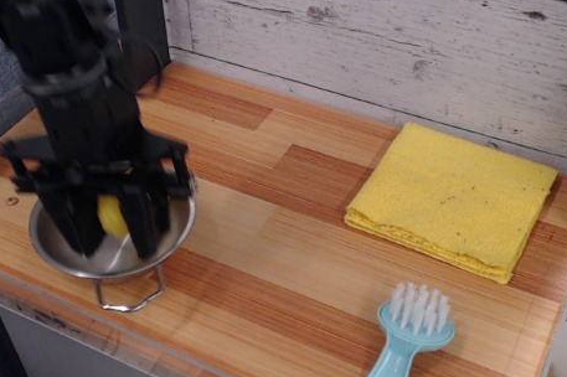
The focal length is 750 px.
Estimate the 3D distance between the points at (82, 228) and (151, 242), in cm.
4.3
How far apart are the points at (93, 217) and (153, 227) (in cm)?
5.0
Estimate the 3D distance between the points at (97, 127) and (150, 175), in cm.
3.7
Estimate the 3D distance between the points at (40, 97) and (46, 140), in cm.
5.4
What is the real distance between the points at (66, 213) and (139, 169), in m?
0.05
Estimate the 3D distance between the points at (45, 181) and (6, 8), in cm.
9.5
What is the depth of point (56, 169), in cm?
39.0
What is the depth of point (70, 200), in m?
0.40
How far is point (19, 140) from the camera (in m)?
0.40
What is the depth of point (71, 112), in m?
0.35
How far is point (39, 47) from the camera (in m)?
0.34
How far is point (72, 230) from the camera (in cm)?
40.3
